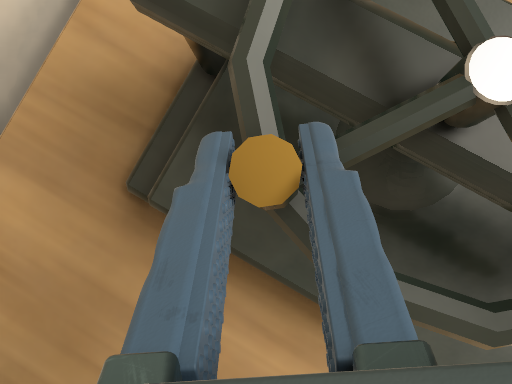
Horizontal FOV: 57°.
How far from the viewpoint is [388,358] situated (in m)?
0.073

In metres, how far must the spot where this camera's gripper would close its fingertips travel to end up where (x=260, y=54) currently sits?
0.046

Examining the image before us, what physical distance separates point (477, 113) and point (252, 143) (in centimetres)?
11.3

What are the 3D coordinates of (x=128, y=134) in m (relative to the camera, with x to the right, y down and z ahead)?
(-0.121, -0.054, 0.442)

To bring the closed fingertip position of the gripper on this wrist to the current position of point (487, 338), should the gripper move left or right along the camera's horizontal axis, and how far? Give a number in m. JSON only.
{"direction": "right", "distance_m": 0.082}

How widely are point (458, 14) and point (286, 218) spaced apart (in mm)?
106

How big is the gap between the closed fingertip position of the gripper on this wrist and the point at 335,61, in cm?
9.1

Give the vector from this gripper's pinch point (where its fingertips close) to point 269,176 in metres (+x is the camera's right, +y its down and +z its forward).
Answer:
(0.000, 0.011, -0.030)

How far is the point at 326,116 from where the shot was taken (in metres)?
0.353

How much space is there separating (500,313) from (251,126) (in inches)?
4.67

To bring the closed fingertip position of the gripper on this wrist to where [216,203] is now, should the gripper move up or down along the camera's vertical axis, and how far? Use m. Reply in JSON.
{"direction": "down", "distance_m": 0.019}

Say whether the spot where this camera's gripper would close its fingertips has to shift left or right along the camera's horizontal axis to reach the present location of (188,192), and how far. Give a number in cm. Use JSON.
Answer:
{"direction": "left", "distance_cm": 2.3}

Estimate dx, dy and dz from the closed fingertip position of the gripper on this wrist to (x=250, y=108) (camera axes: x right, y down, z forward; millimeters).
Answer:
(-6, -18, 20)

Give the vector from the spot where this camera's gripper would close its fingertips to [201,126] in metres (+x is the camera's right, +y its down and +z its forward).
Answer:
(-0.046, -0.035, 0.192)

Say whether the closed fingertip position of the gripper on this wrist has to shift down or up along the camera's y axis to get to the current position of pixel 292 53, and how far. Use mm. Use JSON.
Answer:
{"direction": "up", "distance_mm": 55}

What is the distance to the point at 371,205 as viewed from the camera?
13.60 inches

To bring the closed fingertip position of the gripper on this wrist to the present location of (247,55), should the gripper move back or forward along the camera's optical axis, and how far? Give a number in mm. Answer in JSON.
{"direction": "forward", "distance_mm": 20}

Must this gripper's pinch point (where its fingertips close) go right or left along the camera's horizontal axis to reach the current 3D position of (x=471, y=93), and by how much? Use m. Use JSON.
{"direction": "right", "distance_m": 0.080}

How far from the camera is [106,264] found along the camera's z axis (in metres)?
0.435

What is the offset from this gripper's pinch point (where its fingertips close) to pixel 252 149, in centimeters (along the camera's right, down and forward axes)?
(-0.5, 0.3, -2.9)
